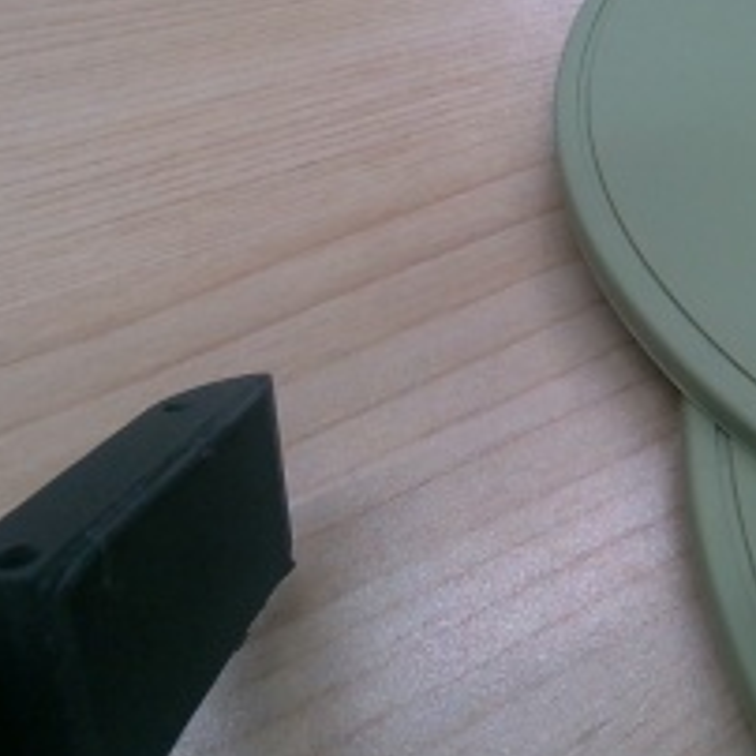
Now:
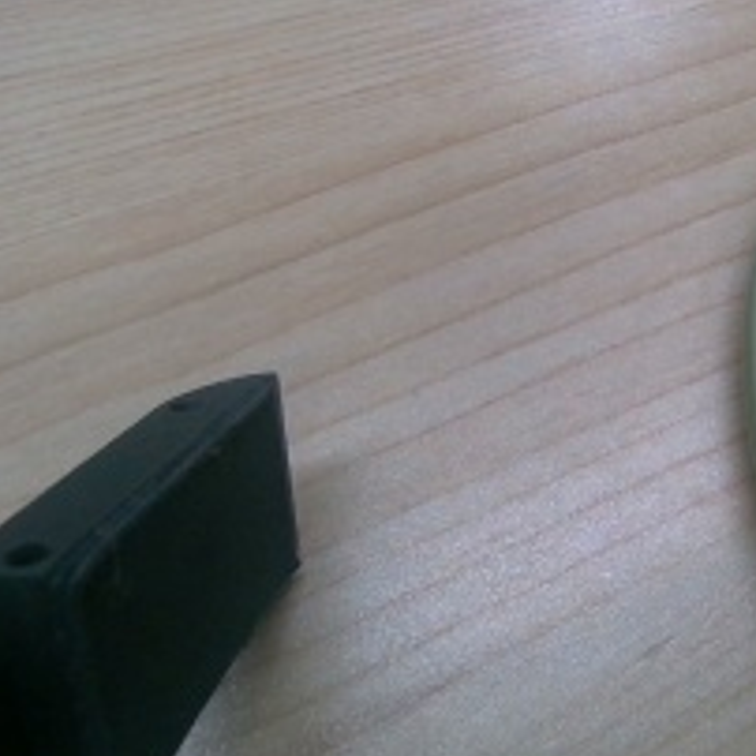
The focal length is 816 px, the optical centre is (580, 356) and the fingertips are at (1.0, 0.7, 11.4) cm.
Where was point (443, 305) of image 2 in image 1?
[383, 381]
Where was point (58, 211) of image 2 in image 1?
out of view
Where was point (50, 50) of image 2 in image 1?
out of view
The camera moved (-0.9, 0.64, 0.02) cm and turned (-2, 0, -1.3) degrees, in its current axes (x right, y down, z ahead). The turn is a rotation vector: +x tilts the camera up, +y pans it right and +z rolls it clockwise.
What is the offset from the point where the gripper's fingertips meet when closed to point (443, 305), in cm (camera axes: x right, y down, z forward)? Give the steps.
Same point in image 1: (383, 381)
Lens distortion: small
Corrected for the turn = (383, 381) rotated by (2, 0, 1.3) degrees = (383, 348)
Shift in x = 383 - 443 = -60 px
Pixels from centre = 383 - 580 = -197 px
Depth = (focal length * move right - pixels from centre * move ahead) / shift = (816 * (-0.9) - (-197) * 0.02) / (-60) = (-734.4 - (-3.94)) / (-60) = -730.46 / (-60) = 12.2 cm
Right of the camera = (x - centre x) * depth / focal length = (443 - 580) * 12.2 / 816 = -2.0 cm
Down from the camera = (y - centre y) * depth / focal length = (305 - 356) * 12.2 / 816 = -0.8 cm
Offset = (right, down, depth) - fingertips = (-2.0, -0.8, 12.2) - (1.0, 0.7, 11.4) = (-3.0, -1.5, 0.8) cm
Between the fingers? maybe
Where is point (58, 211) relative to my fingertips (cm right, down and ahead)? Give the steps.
Same point in image 1: out of view, so can't triangulate
Estimated depth ~ 12.1 cm
Right of the camera = (x - centre x) * depth / focal length = (58 - 580) * 12.1 / 816 = -7.7 cm
Down from the camera = (y - centre y) * depth / focal length = (211 - 356) * 12.1 / 816 = -2.2 cm
Offset = (right, down, depth) - fingertips = (-7.7, -2.2, 12.1) - (1.0, 0.7, 11.4) = (-8.7, -2.9, 0.7) cm
Between the fingers? no
